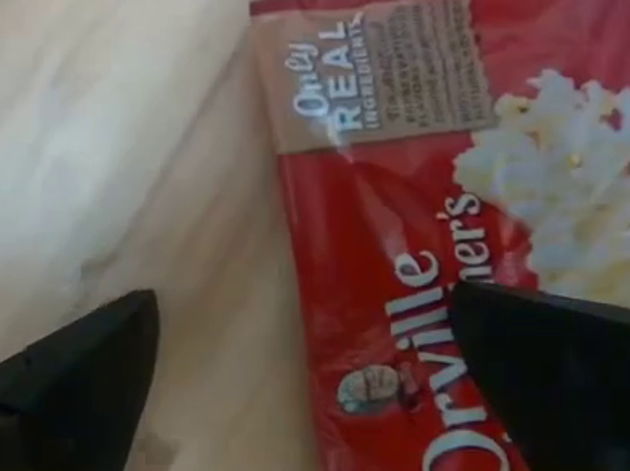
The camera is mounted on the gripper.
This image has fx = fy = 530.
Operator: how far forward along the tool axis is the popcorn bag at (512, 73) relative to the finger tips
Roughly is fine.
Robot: 2 cm
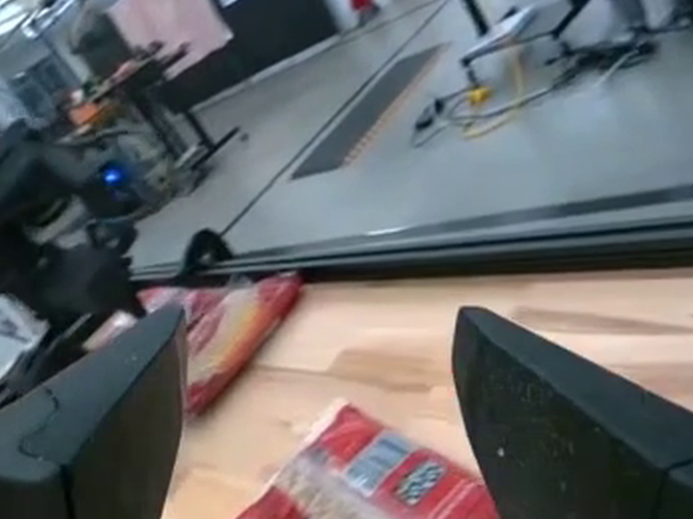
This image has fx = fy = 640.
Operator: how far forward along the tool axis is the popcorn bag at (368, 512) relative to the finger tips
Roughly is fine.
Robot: 15 cm
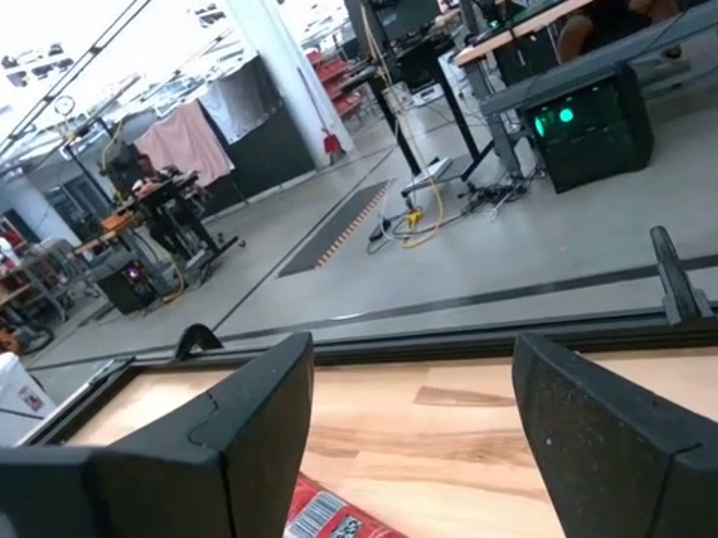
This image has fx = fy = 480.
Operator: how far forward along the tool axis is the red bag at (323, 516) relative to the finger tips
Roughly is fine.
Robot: 15 cm
